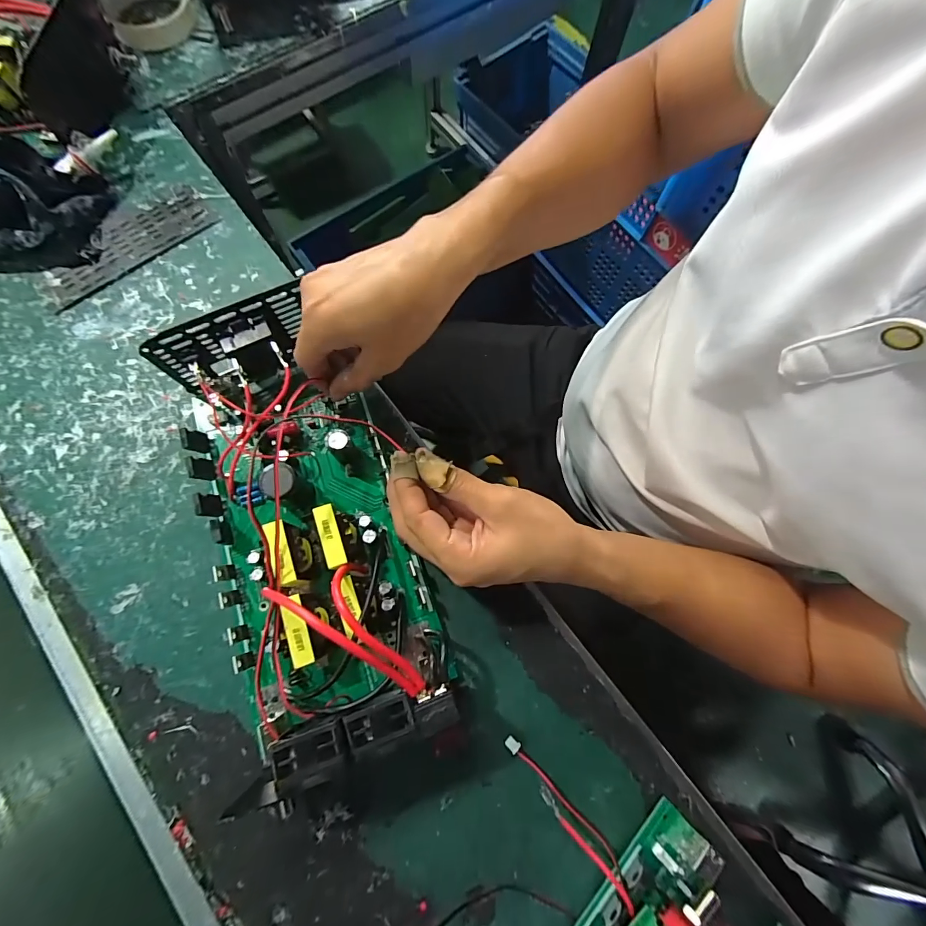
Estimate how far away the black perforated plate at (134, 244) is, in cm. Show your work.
Endpoints: (49, 292), (203, 202)
True span ~ 15.6 cm
Span in pixels = sqrt((203 - 49)**2 + (292 - 202)**2) = 178 px
Focal length ~ 400 px
Depth = focal length * true span / span in pixels = 400 * 15.6 / 178 = 35.1 cm
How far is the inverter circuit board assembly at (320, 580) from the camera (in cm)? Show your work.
Endpoints: (260, 292), (344, 771)
True span ~ 32.3 cm
Span in pixels = sqrt((344 - 260)**2 + (771 - 292)**2) = 486 px
Depth = focal length * true span / span in pixels = 400 * 32.3 / 486 = 26.6 cm
